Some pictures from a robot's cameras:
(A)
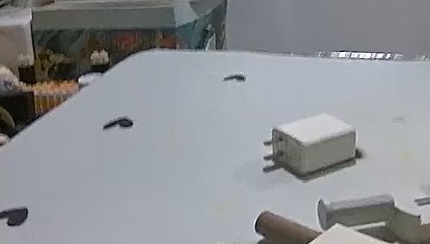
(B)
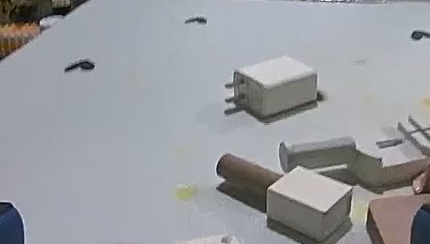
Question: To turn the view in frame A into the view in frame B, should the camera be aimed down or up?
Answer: down

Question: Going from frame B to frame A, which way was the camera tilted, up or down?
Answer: up

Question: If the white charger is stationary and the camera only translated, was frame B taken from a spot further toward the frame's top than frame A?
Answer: no

